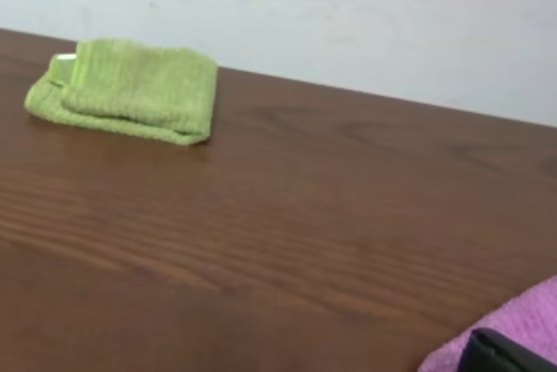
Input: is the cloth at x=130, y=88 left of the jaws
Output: yes
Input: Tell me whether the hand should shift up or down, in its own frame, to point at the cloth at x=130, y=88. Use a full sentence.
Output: In the gripper's frame, the vertical direction toward the cloth at x=130, y=88 is down.
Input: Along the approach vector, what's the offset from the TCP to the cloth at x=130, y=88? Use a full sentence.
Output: Measured along the approach axis, the fingertips are short of the cloth at x=130, y=88 by 0.393 m.
